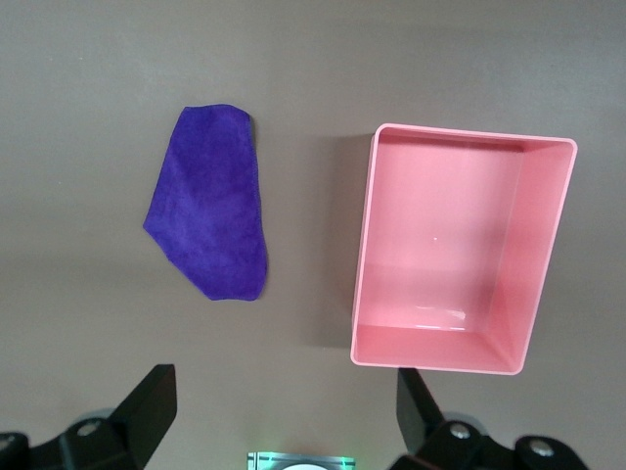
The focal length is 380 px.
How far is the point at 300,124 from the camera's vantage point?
534mm

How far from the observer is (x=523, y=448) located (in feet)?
0.314

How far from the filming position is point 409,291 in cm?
59.5

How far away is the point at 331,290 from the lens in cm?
60.0

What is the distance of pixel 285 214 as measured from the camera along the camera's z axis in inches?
22.41

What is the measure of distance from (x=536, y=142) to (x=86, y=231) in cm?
65.3

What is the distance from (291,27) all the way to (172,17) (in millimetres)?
160

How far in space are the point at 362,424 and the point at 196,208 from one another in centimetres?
46.9

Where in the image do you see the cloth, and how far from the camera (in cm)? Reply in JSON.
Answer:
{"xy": [212, 214], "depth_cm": 55.9}

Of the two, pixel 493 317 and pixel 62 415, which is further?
pixel 62 415

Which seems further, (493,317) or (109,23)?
(493,317)

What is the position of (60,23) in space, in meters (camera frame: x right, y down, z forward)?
(-0.342, -0.286, 0.503)

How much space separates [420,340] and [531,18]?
0.472 m

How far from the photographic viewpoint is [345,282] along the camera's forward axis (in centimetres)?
59.5

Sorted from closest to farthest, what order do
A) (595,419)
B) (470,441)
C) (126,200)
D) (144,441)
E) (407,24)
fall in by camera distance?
1. (470,441)
2. (144,441)
3. (407,24)
4. (126,200)
5. (595,419)

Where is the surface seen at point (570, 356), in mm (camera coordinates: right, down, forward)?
(425, 201, 625)

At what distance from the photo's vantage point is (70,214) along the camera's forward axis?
57.2 cm

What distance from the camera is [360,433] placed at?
673mm
